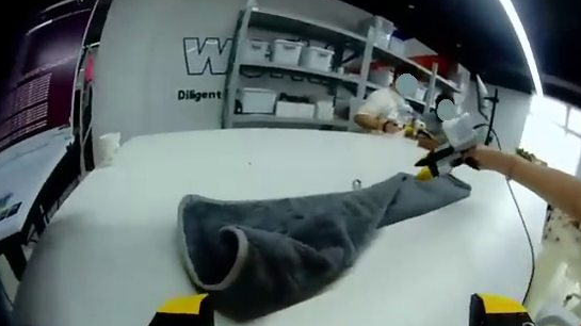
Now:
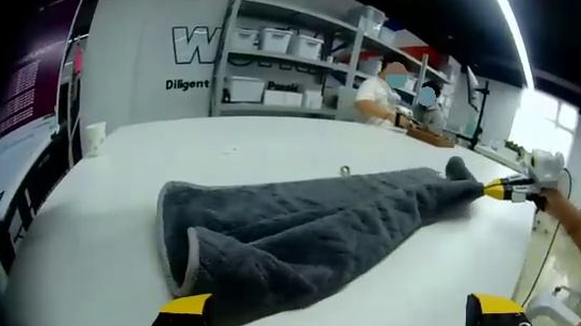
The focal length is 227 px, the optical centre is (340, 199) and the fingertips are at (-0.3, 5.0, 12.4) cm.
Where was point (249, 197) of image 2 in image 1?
[266, 212]
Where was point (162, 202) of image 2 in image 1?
[182, 216]
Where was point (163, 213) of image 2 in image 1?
[184, 226]
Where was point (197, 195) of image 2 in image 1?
[215, 209]
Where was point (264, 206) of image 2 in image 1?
[281, 221]
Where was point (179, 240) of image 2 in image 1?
[201, 251]
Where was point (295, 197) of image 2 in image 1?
[311, 213]
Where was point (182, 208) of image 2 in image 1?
[202, 221]
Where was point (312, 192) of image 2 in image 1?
[326, 206]
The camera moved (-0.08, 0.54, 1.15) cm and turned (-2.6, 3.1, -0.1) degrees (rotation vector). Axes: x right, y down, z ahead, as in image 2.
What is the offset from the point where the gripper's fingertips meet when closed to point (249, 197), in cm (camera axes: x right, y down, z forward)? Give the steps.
Match in image 1: (266, 212)
Lens distortion: small
Corrected for the turn = (266, 212) rotated by (2.6, -3.1, 0.1) degrees = (252, 202)
Disparity in y = 202 - 197 = 5 px, too small to triangulate
Depth by eye ≈ 30.4 cm
Right of the camera ≈ -12.8 cm
Down from the camera ≈ -0.2 cm
Offset = (right, down, depth) - fingertips = (-12.8, -0.2, 30.4) - (-0.3, 5.0, 12.4) = (-12.5, -5.2, 18.0) cm
Would closing now pinch that exact spot? no
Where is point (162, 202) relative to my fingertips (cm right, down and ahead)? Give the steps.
Match in image 1: (182, 216)
Lens distortion: too large to triangulate
Depth by eye ≈ 21.5 cm
Right of the camera ≈ -21.9 cm
Down from the camera ≈ 0.5 cm
Offset = (right, down, depth) - fingertips = (-21.9, 0.5, 21.5) - (-0.3, 5.0, 12.4) = (-21.6, -4.5, 9.1) cm
Would closing now pinch that exact spot? no
